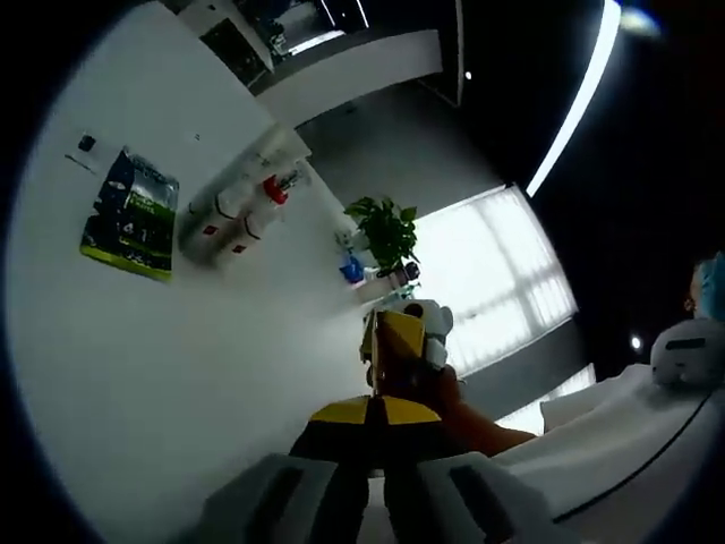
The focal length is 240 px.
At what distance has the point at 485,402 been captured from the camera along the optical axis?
2.14 metres

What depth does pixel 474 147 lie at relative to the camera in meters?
2.43

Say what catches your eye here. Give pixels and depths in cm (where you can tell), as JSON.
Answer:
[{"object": "potted plant", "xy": [385, 230], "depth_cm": 101.8}, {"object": "green poster", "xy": [130, 215]}]

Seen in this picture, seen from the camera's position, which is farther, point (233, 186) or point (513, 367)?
point (513, 367)

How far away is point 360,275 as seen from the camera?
922 millimetres

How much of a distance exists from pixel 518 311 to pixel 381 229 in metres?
1.96

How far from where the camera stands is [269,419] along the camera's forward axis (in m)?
0.25

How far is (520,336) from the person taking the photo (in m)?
2.15

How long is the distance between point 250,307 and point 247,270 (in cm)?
6.5

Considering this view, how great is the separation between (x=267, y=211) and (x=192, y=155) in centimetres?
21.4

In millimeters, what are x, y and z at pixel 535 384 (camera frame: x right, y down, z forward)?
(1793, 1075, 2044)

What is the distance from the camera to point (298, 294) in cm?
48.2

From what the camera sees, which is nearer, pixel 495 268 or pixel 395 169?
pixel 495 268

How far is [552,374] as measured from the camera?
6.608ft

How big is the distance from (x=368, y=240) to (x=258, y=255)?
0.67 meters

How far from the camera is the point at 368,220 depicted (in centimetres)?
104.9

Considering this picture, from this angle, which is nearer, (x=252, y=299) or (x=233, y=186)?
(x=233, y=186)

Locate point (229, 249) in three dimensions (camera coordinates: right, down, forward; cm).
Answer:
(-17.4, -4.6, 25.1)
